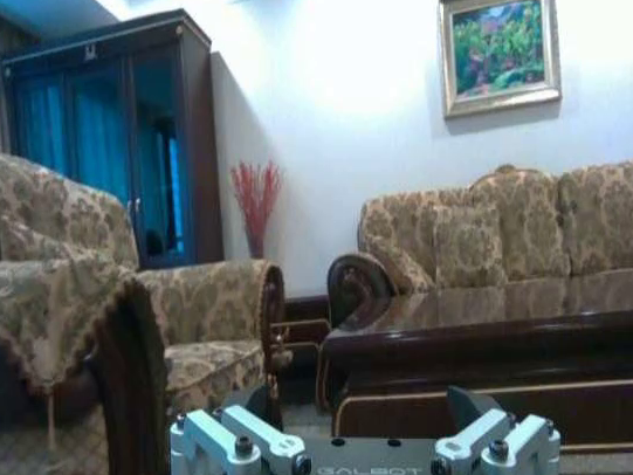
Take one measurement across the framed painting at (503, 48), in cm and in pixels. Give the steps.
True size ≈ 76.9 cm
Edge pixels: (443, 53), (557, 45)
Size in pixels = √((557 - 443)² + (53 - 45)²) = 114 px
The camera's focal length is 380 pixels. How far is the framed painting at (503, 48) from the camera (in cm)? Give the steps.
Depth = focal length · true size / size in pixels = 380 · 76.9 / 114 = 256.3 cm
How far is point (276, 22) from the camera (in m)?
2.979
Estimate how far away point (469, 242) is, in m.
2.272
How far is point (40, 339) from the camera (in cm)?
58.3
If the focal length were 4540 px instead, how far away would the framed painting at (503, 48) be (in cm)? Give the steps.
Depth = focal length · true size / size in pixels = 4540 · 76.9 / 114 = 3062.5 cm
